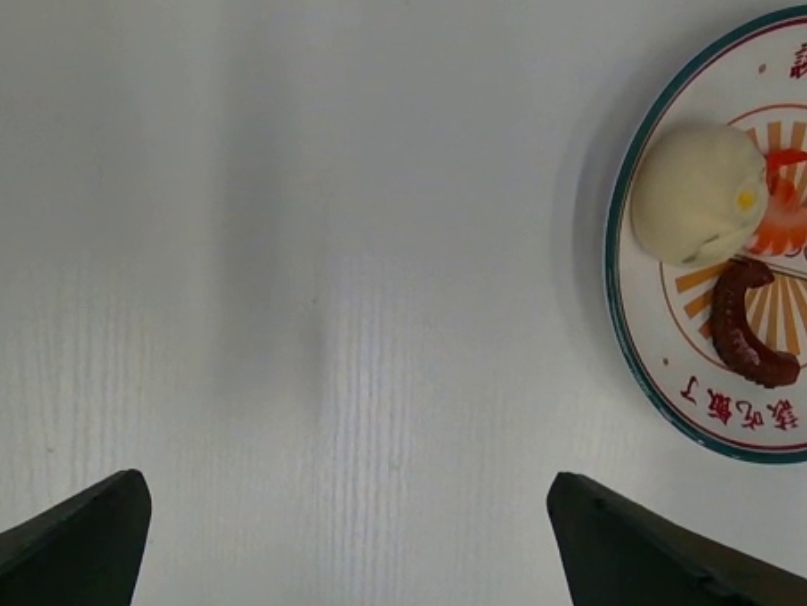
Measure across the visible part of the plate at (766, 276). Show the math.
Physical size ≈ 19.3 cm
Opposite edges: (766, 15), (766, 462)
Size in pixels = 462 − 15 = 447 px
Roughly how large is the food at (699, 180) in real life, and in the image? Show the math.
Physical size ≈ 5.5 cm
Opposite edges: (699, 125), (699, 264)
Size in pixels = 264 − 125 = 139 px
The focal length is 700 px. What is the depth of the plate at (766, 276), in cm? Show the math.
Depth = focal length × physical size / size in pixels = 700 × 19.3 / 447 = 30.2 cm
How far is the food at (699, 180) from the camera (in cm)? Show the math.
Depth = focal length × physical size / size in pixels = 700 × 5.5 / 139 = 27.7 cm
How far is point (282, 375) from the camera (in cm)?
29.3
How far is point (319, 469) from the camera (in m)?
0.303
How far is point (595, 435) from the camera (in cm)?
32.5
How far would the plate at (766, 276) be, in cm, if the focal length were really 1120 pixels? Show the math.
Depth = focal length × physical size / size in pixels = 1120 × 19.3 / 447 = 48.4 cm
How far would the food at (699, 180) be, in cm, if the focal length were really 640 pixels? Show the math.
Depth = focal length × physical size / size in pixels = 640 × 5.5 / 139 = 25.3 cm
